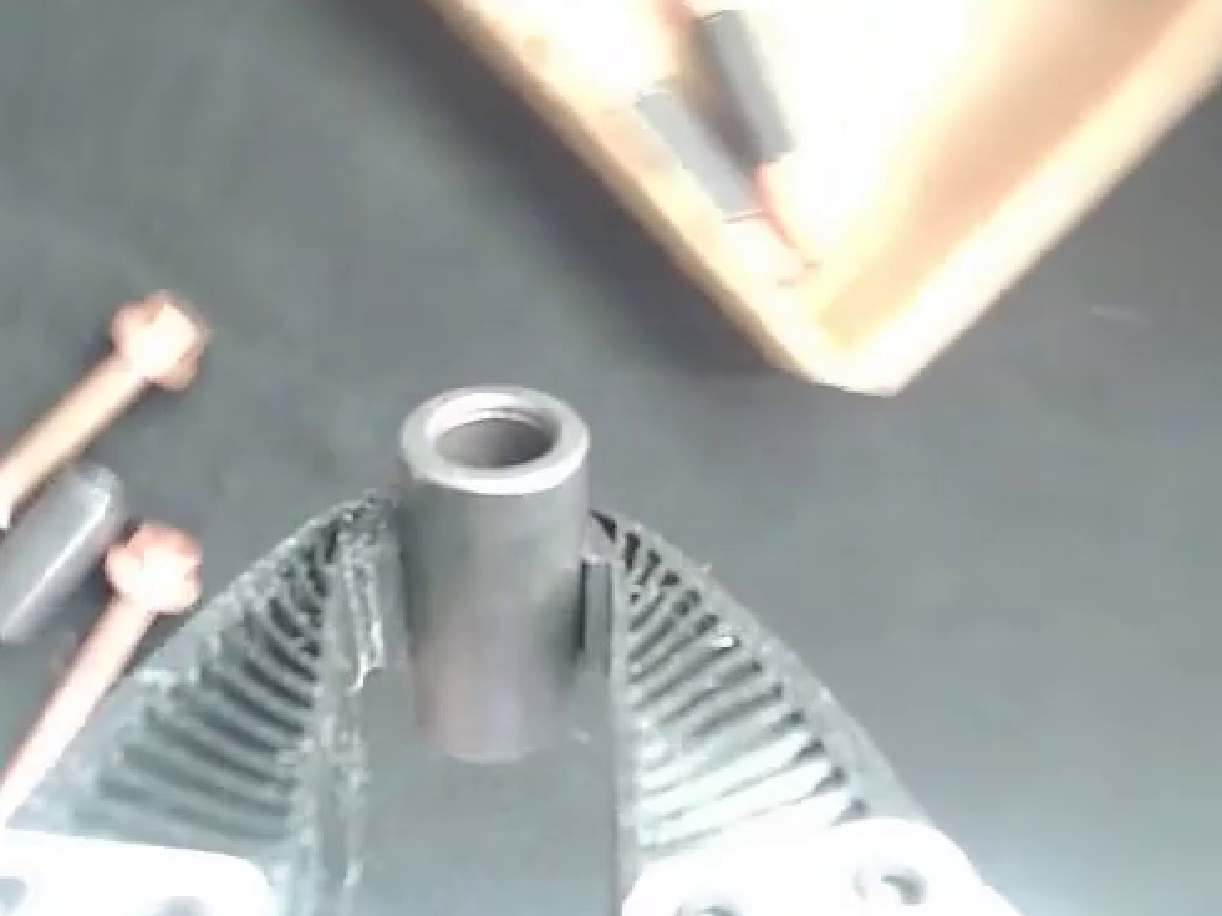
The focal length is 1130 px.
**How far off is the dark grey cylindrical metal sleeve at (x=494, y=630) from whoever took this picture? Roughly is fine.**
12 centimeters

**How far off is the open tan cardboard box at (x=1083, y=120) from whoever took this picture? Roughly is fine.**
24 centimeters

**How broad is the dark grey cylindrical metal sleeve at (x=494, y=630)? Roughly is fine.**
2 centimeters

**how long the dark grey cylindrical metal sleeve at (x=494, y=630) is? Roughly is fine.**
4 centimeters

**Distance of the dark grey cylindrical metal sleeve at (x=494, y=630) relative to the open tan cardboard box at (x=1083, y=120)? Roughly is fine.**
19 centimeters

